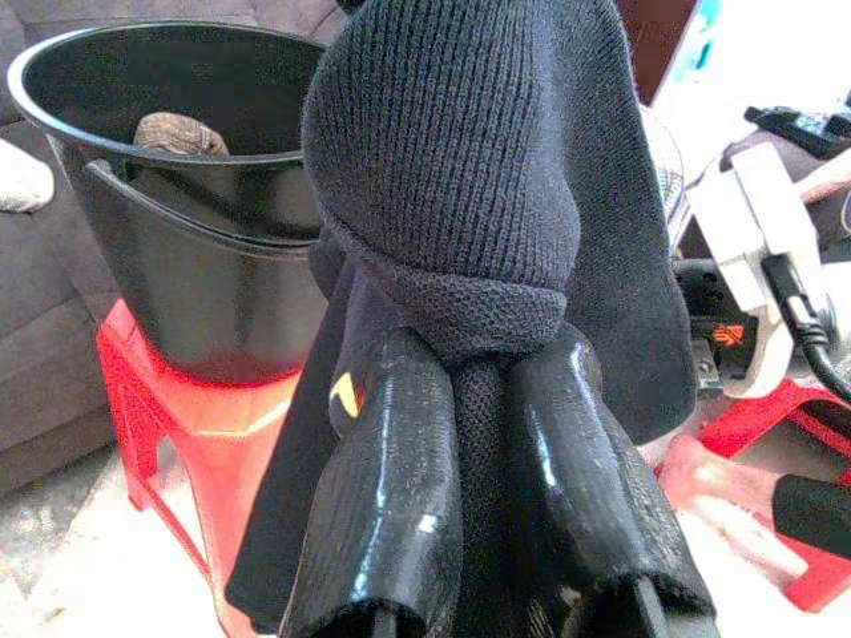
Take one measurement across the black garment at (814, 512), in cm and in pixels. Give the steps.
True size: about 9.5 cm
Opposite edges: (808, 543), (821, 482)
Size in pixels = sqrt((821 - 808)^2 + (543 - 482)^2) = 62 px
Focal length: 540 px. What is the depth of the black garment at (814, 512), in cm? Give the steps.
Depth = focal length * true size / size in pixels = 540 * 9.5 / 62 = 82.7 cm
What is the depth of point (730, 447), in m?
0.994
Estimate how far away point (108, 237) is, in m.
0.450
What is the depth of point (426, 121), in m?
0.076
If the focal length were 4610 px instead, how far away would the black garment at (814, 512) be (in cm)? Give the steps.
Depth = focal length * true size / size in pixels = 4610 * 9.5 / 62 = 706.4 cm
